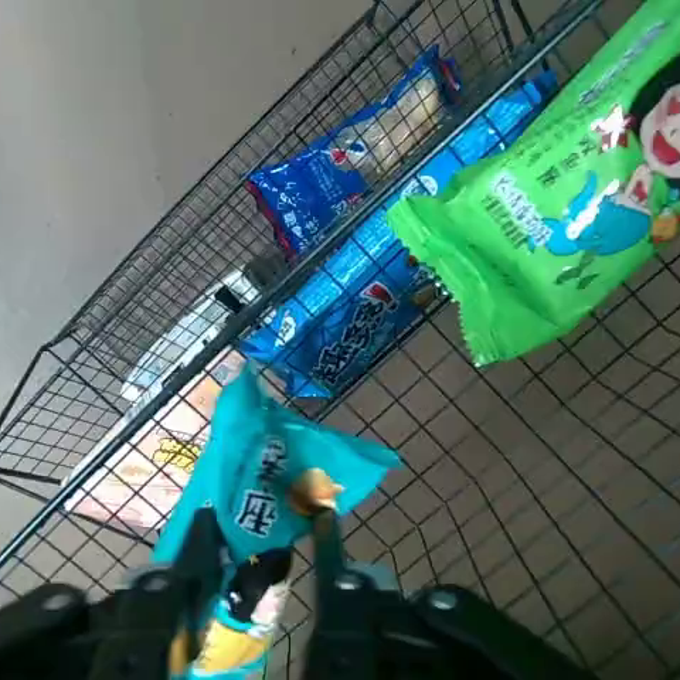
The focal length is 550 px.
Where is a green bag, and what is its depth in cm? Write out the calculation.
Pixel: (543, 225)
Opposite edges: (550, 105), (660, 242)
Span in pixels = √((660 - 550)² + (242 - 105)²) = 176 px
Actual span ≈ 4.3 cm
Depth = focal length × actual span / span in pixels = 550 × 4.3 / 176 = 13.4 cm
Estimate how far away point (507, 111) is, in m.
0.29
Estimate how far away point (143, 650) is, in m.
0.08
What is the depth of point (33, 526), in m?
0.18
